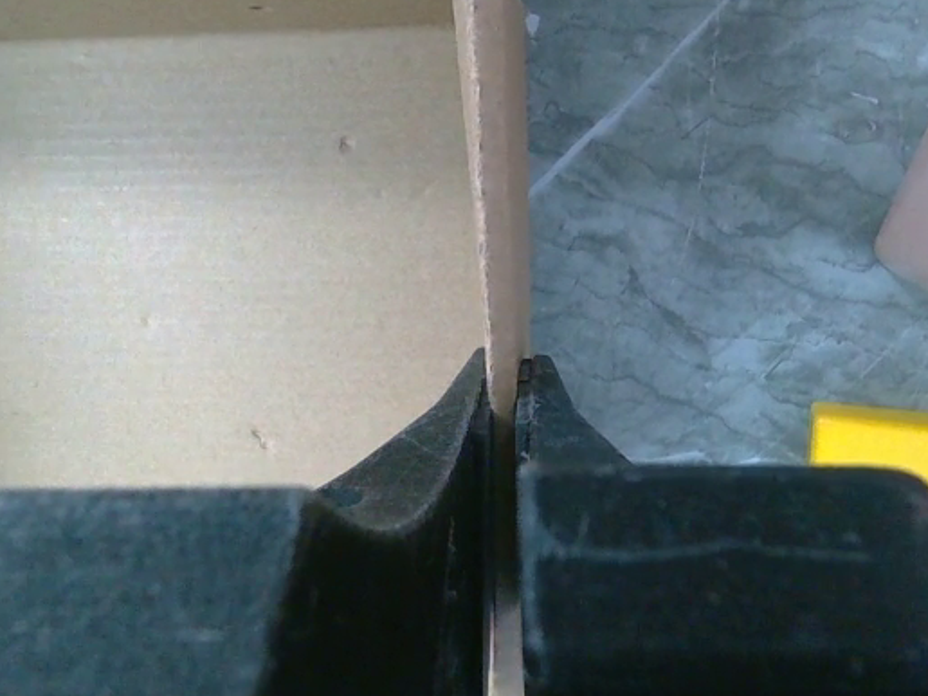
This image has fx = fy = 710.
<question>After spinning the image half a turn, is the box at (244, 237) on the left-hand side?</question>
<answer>no</answer>
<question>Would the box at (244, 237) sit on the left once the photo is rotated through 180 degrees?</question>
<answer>no</answer>
